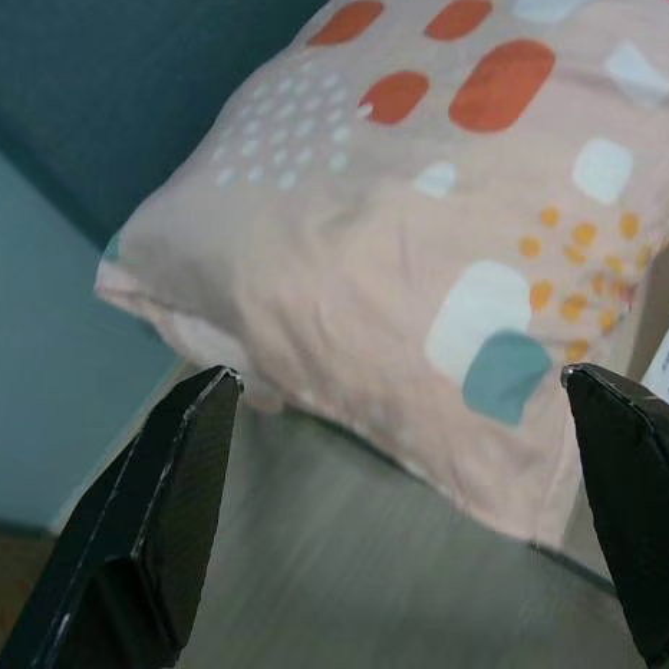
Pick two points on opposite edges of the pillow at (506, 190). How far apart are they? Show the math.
Physical size ≈ 32.5 cm
Edges: (255, 73), (652, 258)
Size in the image = √((652 - 255)² + (258 - 73)²) = 438 px
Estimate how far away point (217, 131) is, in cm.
44.8
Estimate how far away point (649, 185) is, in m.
0.351
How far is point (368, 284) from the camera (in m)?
0.337
